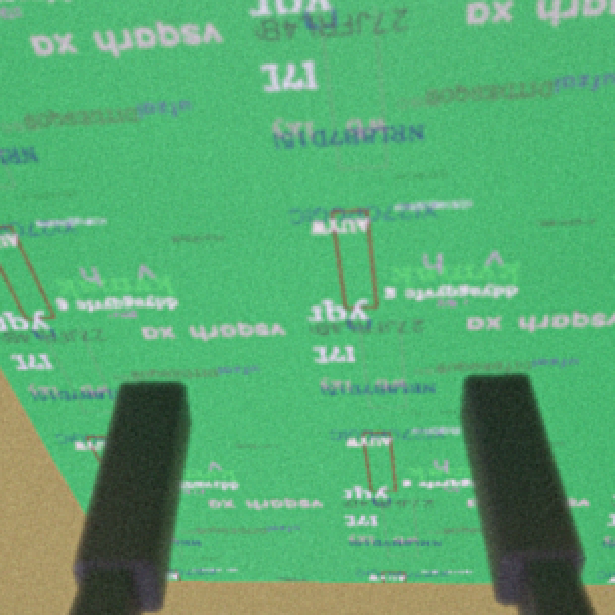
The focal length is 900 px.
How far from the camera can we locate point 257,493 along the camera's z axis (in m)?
0.215

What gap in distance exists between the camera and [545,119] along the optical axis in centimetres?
13.4

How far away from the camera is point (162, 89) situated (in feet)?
0.444

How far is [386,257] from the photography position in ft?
0.513
